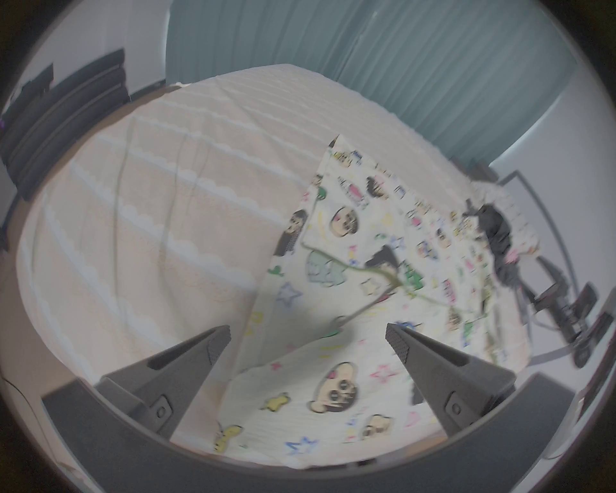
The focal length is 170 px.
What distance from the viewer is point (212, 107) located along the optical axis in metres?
0.24

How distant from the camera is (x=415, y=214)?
11.22 inches

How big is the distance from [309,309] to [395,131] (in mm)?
805

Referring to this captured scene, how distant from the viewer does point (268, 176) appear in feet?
0.66

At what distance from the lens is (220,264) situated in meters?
0.14

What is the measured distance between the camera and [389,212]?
0.802 ft

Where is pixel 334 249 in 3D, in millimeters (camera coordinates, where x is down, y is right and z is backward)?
(4, 31, -183)

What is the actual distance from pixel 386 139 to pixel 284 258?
0.56 metres

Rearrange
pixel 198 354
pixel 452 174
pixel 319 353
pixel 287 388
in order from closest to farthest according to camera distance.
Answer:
pixel 198 354 → pixel 287 388 → pixel 319 353 → pixel 452 174

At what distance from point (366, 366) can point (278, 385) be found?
0.271ft

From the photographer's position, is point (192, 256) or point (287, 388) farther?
point (192, 256)

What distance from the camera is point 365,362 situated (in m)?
0.13

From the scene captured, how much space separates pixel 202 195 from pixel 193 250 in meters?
0.07

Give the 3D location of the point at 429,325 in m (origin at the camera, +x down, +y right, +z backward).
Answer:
(0.102, 0.159, -0.172)

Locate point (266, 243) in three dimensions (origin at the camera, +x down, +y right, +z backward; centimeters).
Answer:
(-0.3, -3.9, -15.9)

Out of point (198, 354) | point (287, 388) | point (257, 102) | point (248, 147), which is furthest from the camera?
point (257, 102)

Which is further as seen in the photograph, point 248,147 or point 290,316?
point 248,147

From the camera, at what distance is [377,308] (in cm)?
16.0

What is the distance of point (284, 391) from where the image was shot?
103 millimetres

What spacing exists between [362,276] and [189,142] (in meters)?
0.30

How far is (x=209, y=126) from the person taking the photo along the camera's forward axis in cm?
21.2

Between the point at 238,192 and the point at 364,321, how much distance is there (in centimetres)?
19.2

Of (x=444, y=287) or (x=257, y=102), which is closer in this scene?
(x=444, y=287)
